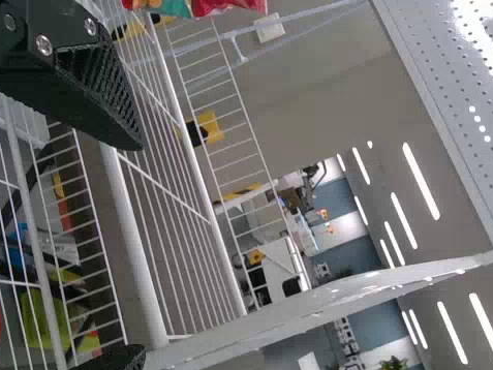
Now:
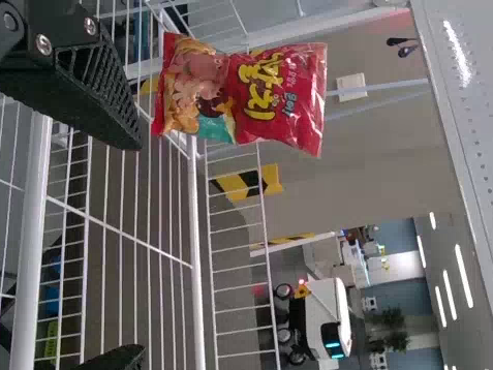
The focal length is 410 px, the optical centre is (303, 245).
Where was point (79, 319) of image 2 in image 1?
[85, 193]
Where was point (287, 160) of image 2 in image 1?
[222, 106]
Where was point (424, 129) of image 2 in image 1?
[343, 55]
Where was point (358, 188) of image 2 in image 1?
[293, 125]
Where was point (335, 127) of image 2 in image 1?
[261, 67]
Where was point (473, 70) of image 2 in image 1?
out of view
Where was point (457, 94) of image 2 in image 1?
out of view
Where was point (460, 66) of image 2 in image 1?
out of view
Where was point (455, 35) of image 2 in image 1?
out of view
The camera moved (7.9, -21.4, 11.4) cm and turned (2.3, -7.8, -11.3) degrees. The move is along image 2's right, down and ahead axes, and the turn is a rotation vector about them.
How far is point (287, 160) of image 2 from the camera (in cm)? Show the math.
Same point in image 1: (222, 106)
Lens distortion: small
Corrected for the turn = (222, 106) rotated by (-2.3, 7.8, 11.3) degrees = (305, 118)
Parallax in y = 118 - 160 = -42 px
Pixels from centre = 118 - 245 = -127 px
Depth = (focal length * move down - pixels from centre * move ahead) / parallax = (410 * (-21.4) - (-127) * 11.4) / (-42) = (-8774 - (-1447.8)) / (-42) = -7326.2 / (-42) = 174.4 cm
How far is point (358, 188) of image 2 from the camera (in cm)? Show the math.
Same point in image 1: (293, 125)
Lens distortion: small
Corrected for the turn = (293, 125) rotated by (-2.3, 7.8, 11.3) degrees = (371, 147)
Parallax in y = 147 - 188 = -41 px
Pixels from centre = 147 - 245 = -98 px
Depth = (focal length * move down - pixels from centre * move ahead) / parallax = (410 * (-21.4) - (-98) * 11.4) / (-41) = (-8774 - (-1117.2)) / (-41) = -7656.8 / (-41) = 186.8 cm
